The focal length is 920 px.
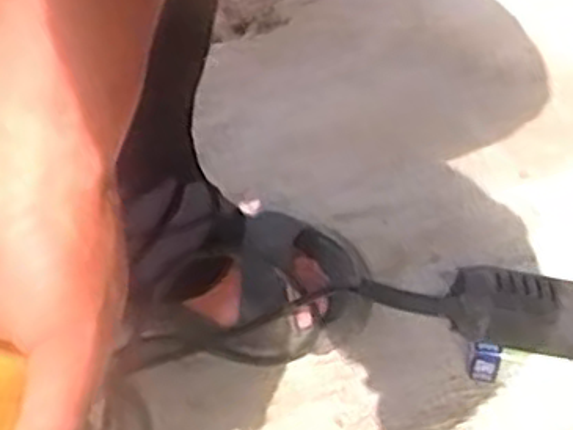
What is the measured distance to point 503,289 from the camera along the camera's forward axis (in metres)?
0.633

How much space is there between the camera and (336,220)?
0.810 metres

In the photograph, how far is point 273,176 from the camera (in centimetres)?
85.4

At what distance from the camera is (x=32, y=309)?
0.346 meters

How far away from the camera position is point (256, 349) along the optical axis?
728mm

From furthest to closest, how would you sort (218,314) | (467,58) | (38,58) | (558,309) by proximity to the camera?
(467,58)
(218,314)
(558,309)
(38,58)

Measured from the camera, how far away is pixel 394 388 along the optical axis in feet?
2.341

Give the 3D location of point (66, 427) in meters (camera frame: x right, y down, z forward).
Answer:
(-0.079, 0.078, 0.350)

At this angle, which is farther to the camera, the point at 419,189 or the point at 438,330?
the point at 419,189

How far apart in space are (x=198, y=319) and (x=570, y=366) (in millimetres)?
292

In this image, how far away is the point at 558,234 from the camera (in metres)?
0.792

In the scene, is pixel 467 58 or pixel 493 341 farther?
pixel 467 58

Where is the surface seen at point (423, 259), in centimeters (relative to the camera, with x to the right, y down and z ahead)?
(11.6, 3.8, 78.1)

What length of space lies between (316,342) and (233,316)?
67 millimetres

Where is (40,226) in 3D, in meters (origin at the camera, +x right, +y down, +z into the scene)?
(-0.086, 0.004, 0.341)

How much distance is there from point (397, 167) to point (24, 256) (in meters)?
0.537

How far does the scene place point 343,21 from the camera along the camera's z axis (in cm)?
97.8

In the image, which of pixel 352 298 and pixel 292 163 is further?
pixel 292 163

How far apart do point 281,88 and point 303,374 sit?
315 millimetres

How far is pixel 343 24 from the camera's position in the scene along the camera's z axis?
0.974 m

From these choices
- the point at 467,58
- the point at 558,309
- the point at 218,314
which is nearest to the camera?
the point at 558,309

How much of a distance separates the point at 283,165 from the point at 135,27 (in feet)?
1.704

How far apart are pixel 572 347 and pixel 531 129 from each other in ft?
0.929
